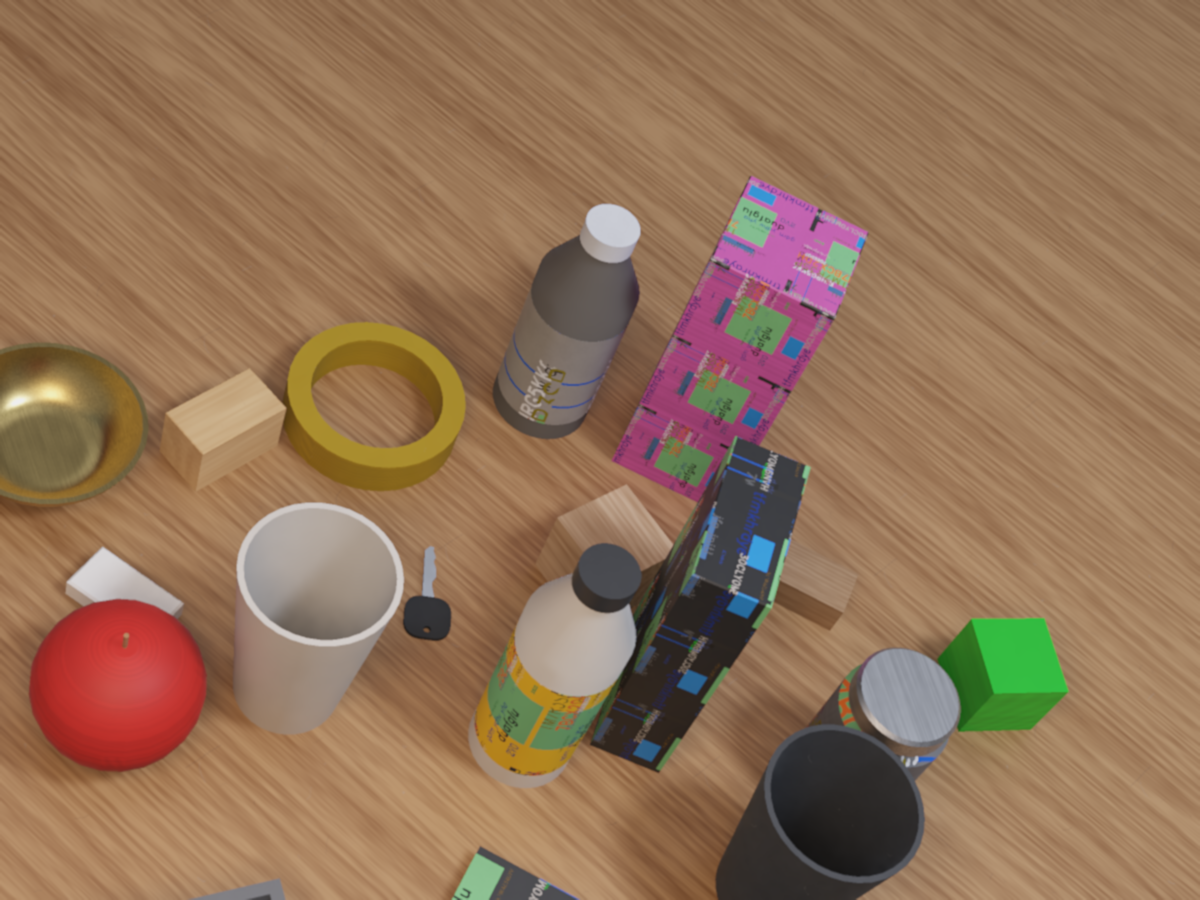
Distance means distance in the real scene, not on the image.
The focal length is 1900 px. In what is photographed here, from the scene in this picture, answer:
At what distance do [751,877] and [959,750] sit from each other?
19.8 cm

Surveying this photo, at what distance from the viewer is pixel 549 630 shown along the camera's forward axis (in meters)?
0.891

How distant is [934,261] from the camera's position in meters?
1.307

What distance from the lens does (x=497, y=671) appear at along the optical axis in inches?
37.34

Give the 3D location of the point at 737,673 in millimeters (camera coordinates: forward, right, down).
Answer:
(1068, 77, 126)

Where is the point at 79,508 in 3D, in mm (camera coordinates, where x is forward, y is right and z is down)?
(1013, -277, 31)

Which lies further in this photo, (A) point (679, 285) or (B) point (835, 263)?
(A) point (679, 285)

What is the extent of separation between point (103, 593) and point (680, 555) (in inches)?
11.64

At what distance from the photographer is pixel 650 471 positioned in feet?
3.686

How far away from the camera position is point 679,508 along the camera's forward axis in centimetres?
112.4

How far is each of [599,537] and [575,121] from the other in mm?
371

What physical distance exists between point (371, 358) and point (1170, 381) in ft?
1.829

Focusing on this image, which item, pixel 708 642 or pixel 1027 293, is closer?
pixel 708 642

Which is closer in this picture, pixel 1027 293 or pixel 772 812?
pixel 772 812

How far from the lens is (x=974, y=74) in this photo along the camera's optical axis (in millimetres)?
1437

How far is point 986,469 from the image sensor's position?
1.209 m

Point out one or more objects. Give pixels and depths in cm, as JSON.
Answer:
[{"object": "cube", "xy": [1004, 673], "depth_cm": 106.0}, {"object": "box", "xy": [703, 603], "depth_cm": 89.1}]

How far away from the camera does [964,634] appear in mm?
1083
